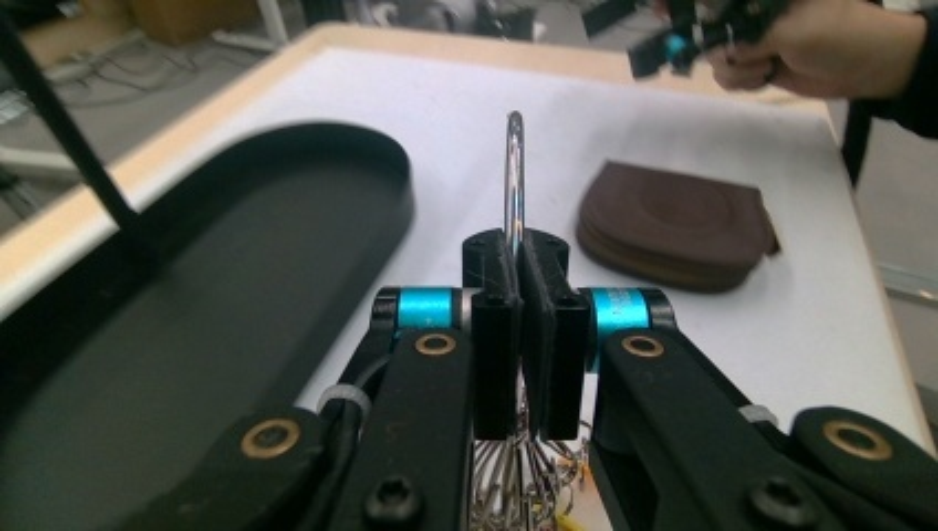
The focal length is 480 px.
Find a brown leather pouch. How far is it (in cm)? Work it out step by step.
Pixel: (675, 226)
Edges: (579, 211), (777, 249)
Size in the image = √((777 − 579)² + (249 − 211)²) = 202 px
Physical size ≈ 11.1 cm
Depth = focal length × physical size ÷ size in the image = 480 × 11.1 ÷ 202 = 26.4 cm
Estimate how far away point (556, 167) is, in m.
0.365
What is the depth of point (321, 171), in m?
0.368
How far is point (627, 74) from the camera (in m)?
0.483
